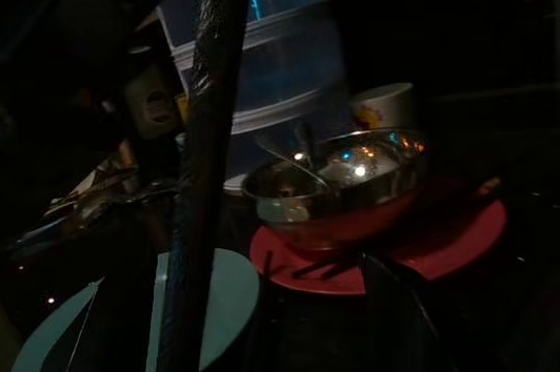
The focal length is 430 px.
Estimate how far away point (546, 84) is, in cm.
47.9
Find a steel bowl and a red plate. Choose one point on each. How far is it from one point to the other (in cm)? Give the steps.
Steel bowl: at (380, 187), depth ≈ 31.2 cm
Red plate: at (458, 242), depth ≈ 32.3 cm
Gap across the image ≈ 7.6 cm
Depth gap = 32.3 − 31.2 = 1.1 cm
Total distance = √(gap across the image² + depth gap²) = √(7.6² + 1.1²) = 7.7 cm
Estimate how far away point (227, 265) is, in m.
0.385
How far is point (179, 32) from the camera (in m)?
0.564
